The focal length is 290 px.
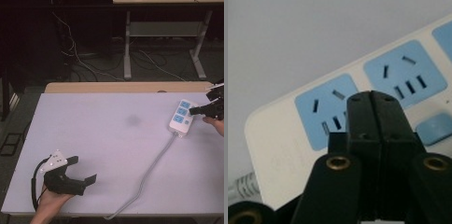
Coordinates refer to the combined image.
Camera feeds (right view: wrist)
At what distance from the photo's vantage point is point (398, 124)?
81mm

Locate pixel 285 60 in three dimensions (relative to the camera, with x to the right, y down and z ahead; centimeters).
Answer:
(-3.9, -3.7, 20.8)

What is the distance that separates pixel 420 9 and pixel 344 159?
15.9 centimetres

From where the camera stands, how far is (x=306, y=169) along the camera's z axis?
0.482 feet

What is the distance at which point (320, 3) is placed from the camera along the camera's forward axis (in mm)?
219

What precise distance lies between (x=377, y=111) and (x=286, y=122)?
8.2 centimetres

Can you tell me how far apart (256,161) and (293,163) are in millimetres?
21

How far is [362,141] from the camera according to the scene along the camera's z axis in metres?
0.075

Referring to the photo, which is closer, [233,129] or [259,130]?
[259,130]

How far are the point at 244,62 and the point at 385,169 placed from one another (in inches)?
6.72

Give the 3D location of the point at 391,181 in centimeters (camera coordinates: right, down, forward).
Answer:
(1.3, 1.8, 7.6)

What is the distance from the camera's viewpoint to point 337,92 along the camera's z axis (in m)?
0.158

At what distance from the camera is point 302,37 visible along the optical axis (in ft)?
0.695

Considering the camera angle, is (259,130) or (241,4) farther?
(241,4)

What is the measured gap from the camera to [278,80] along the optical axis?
204 millimetres

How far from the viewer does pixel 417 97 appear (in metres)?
0.147

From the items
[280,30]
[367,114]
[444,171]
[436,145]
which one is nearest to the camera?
[444,171]
